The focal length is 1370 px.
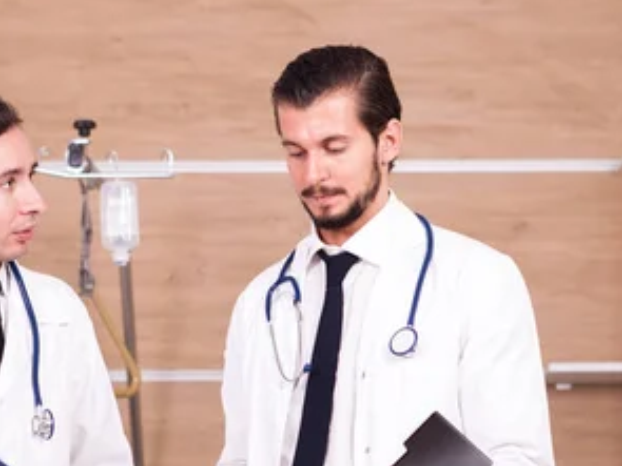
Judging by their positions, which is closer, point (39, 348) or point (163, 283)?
point (39, 348)

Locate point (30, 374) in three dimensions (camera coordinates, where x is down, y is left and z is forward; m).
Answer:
(0.23, 0.45, 2.18)

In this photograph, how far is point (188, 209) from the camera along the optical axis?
3785mm

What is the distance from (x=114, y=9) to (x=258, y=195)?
0.66 metres

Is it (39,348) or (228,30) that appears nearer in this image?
(39,348)

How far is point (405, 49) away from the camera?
3871mm

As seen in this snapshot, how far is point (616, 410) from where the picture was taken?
3779 millimetres

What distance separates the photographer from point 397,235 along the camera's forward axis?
2.16m

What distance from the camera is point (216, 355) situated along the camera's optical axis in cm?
374

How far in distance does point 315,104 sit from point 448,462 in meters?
0.65

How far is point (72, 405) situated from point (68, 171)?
988 mm

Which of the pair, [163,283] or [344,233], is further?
[163,283]

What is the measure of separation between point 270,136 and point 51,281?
5.12 ft

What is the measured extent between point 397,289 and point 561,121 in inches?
74.4

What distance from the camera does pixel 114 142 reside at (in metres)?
3.79

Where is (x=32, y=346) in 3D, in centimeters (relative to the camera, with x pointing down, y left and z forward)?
(18, 45, 220)

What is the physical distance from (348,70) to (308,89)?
0.07 metres

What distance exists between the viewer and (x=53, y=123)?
379 cm

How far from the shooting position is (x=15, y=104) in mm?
3797

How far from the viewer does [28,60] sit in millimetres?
3803

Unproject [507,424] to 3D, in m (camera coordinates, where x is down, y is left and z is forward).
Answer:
(0.28, -0.28, 1.99)
